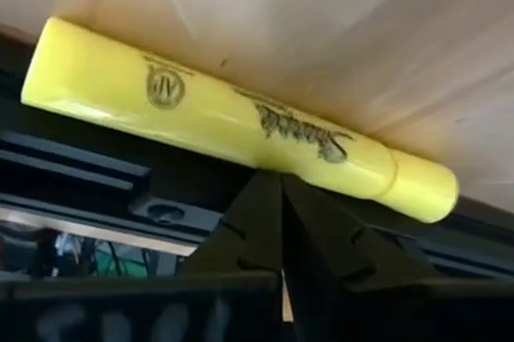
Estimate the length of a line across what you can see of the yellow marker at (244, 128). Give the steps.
Physical size ≈ 1.7 cm
Endpoints: (233, 161), (256, 94)
Size in pixels = √((256 − 233)² + (161 − 94)²) = 71 px
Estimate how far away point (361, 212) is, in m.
0.121
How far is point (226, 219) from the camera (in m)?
0.078
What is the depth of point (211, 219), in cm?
10.8
